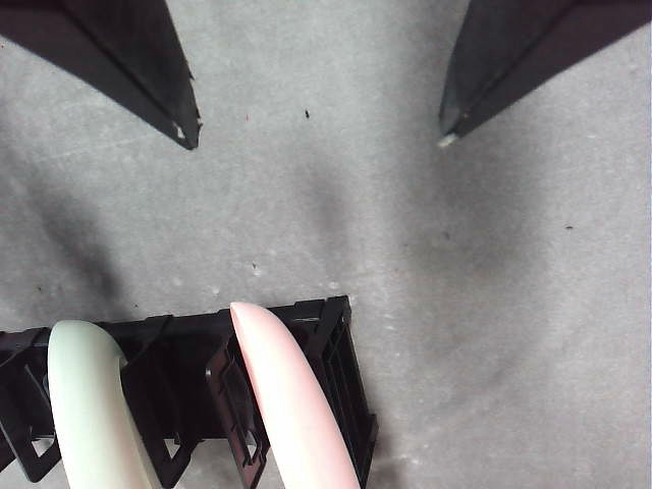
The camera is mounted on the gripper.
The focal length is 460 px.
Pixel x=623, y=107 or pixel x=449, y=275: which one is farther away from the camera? pixel x=449, y=275
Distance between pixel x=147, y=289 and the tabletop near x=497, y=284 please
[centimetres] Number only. 28.1
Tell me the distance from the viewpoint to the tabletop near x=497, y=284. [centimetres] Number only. 31.7
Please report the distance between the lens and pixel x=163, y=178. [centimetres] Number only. 35.5
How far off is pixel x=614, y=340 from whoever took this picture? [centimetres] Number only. 31.0
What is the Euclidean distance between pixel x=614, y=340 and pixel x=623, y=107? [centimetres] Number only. 15.1
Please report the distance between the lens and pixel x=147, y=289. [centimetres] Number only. 39.7
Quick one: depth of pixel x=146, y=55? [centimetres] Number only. 9.1
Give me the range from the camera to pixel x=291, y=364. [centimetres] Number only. 25.5
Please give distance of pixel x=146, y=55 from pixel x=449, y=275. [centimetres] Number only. 27.1
